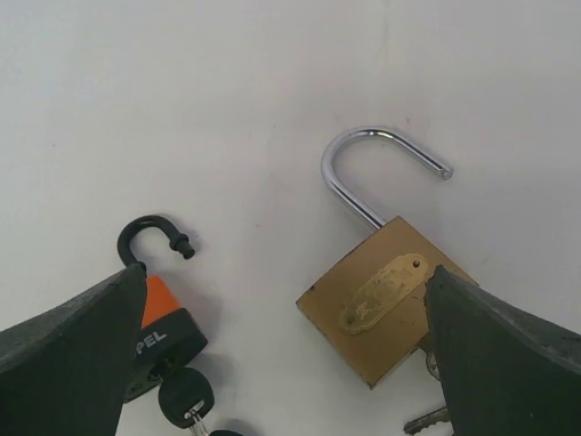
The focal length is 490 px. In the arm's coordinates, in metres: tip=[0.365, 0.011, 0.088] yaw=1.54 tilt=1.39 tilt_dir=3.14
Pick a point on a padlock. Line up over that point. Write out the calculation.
Padlock: pixel (362, 303)
Spot straight below the gripper: (315, 350)
Gap right in the image ≈ 0.022 m
Gap up in the image ≈ 0.017 m
Image right, in the arm's axes = (cos(yaw), sin(yaw)) = (cos(1.54), sin(1.54)) = (0.031, 1.000)
Image up, in the arm's axes = (-sin(yaw), cos(yaw)) = (-1.000, 0.031)
Move = gap right × image right + gap up × image up = 0.022 × (0.031, 1.000) + 0.017 × (-1.000, 0.031) = (-0.016, 0.023) m
Target = tip + move = (0.365, 0.011) + (-0.016, 0.023) = (0.349, 0.034) m
Distance to move = √((-0.016)² + 0.023²) = 0.028 m
Lined up before moving (within 0.02 m)? 0.028 ≥ 0.02, so no
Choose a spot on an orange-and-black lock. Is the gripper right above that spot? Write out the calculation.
Orange-and-black lock: pixel (170, 342)
Spot straight below the gripper: (315, 350)
Gap right in the image ≈ -0.061 m
Gap up in the image ≈ 0.000 m
Image right, in the arm's axes = (cos(yaw), sin(yaw)) = (cos(1.54), sin(1.54)) = (0.031, 1.000)
Image up, in the arm's axes = (-sin(yaw), cos(yaw)) = (-1.000, 0.031)
Move = gap right × image right + gap up × image up = -0.061 × (0.031, 1.000) + 0.000 × (-1.000, 0.031) = (-0.002, -0.061) m
Target = tip + move = (0.365, 0.011) + (-0.002, -0.061) = (0.363, -0.050) m
Distance to move = √((-0.002)² + (-0.061)²) = 0.061 m
Lined up (within 0.02 m)? 0.061 ≥ 0.02, so no
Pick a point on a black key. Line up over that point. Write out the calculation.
Black key: pixel (187, 398)
Spot straight below the gripper: (315, 350)
Gap right in the image ≈ -0.052 m
Gap up in the image ≈ -0.023 m
Image right, in the arm's axes = (cos(yaw), sin(yaw)) = (cos(1.54), sin(1.54)) = (0.031, 1.000)
Image up, in the arm's axes = (-sin(yaw), cos(yaw)) = (-1.000, 0.031)
Move = gap right × image right + gap up × image up = -0.052 × (0.031, 1.000) + (-0.023) × (-1.000, 0.031) = (0.021, -0.053) m
Target = tip + move = (0.365, 0.011) + (0.021, -0.053) = (0.386, -0.042) m
Distance to move = √(0.021² + (-0.053)²) = 0.057 m
Lined up before moving (within 0.02 m)? 0.057 ≥ 0.02, so no
